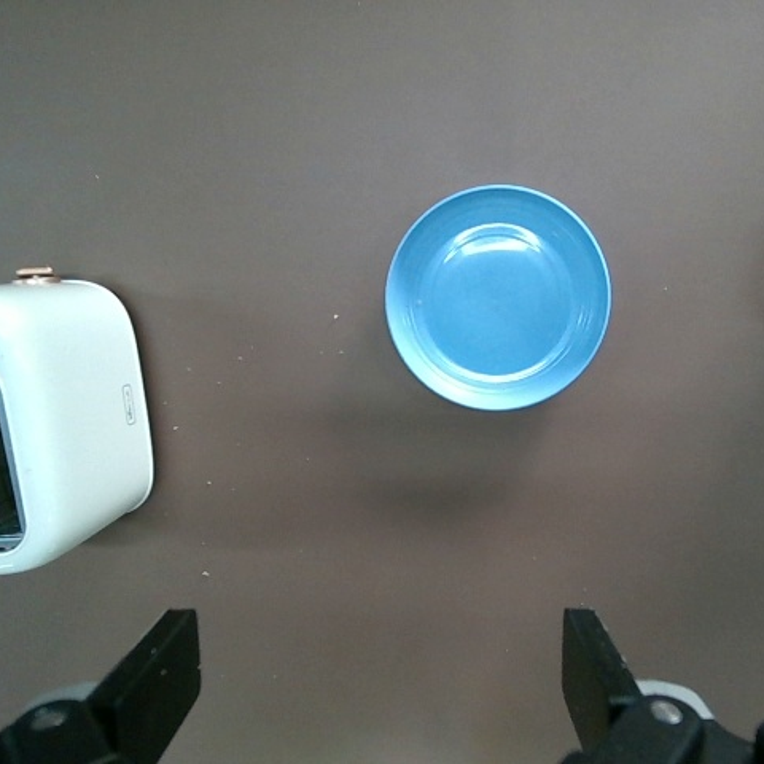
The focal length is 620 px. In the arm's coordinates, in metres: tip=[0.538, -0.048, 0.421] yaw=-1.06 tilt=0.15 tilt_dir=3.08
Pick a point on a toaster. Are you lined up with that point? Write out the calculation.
Toaster: at (29, 438)
Where the gripper would land: (448, 358)
Offset right in the picture ≈ -0.303 m
Offset up in the picture ≈ -0.032 m
Picture right, in the arm's axes = (cos(yaw), sin(yaw)) = (cos(-1.06), sin(-1.06)) = (0.489, -0.872)
Picture up, in the arm's axes = (-sin(yaw), cos(yaw)) = (0.872, 0.489)
Move = offset right · picture right + offset up · picture up = -0.303 · (0.489, -0.872) + (-0.032) · (0.872, 0.489) = (-0.176, 0.249) m
Goal = tip + move = (0.538, -0.048) + (-0.176, 0.249) = (0.362, 0.201) m
Length of the move = √((-0.176)² + 0.249²) = 0.305 m
Lined up (within 0.02 m)? 0.305 ≥ 0.02, so no
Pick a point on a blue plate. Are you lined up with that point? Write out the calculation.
Blue plate: at (500, 285)
Where the gripper would land: (448, 358)
Offset right in the picture ≈ 0.047 m
Offset up in the picture ≈ 0.066 m
Picture right, in the arm's axes = (cos(yaw), sin(yaw)) = (cos(-1.06), sin(-1.06)) = (0.489, -0.872)
Picture up, in the arm's axes = (-sin(yaw), cos(yaw)) = (0.872, 0.489)
Move = offset right · picture right + offset up · picture up = 0.047 · (0.489, -0.872) + 0.066 · (0.872, 0.489) = (0.081, -0.009) m
Goal = tip + move = (0.538, -0.048) + (0.081, -0.009) = (0.619, -0.057) m
Length of the move = √(0.081² + (-0.009)²) = 0.081 m
Lined up (within 0.02 m)? 0.081 ≥ 0.02, so no
